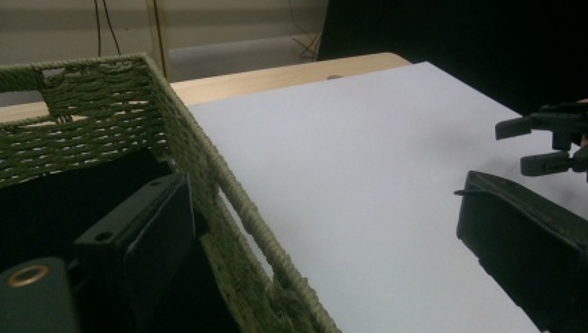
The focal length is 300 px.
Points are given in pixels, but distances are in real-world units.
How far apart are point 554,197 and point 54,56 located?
1.591m

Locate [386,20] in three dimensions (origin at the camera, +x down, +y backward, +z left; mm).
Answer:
(-623, -1273, -390)

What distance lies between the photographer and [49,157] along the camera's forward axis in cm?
27.9

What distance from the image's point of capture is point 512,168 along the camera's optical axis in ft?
1.468

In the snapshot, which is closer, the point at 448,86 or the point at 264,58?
the point at 448,86

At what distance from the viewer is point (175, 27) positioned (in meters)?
1.393

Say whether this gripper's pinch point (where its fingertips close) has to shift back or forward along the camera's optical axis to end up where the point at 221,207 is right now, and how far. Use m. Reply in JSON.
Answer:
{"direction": "forward", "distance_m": 0.102}

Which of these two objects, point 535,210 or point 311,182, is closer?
point 535,210

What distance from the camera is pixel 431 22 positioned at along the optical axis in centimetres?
110.0

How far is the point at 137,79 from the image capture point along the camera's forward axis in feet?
0.907

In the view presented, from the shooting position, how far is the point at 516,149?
48.8 centimetres

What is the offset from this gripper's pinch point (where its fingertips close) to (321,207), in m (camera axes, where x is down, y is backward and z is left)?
(0.037, -0.216, -0.019)

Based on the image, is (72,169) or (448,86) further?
(448,86)

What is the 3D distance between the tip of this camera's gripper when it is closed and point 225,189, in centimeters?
8.0

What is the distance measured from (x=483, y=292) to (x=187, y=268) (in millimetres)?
273

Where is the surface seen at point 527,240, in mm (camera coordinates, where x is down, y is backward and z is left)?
(17, -69, -54)

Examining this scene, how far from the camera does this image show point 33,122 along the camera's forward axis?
0.257m

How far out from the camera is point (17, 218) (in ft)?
0.829

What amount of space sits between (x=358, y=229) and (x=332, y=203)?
0.041 m

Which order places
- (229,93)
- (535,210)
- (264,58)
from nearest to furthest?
(535,210), (229,93), (264,58)

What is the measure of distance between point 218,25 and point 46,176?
142.7 cm

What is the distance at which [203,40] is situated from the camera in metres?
1.520

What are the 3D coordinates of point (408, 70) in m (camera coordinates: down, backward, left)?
(-0.205, -0.639, -0.243)

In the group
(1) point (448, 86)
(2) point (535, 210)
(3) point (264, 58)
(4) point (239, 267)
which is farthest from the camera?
(3) point (264, 58)

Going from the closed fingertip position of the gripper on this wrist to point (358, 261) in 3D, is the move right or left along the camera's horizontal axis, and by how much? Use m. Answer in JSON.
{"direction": "right", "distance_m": 0.052}

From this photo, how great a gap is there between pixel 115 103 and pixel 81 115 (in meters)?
0.031

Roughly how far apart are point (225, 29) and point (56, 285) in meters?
1.690
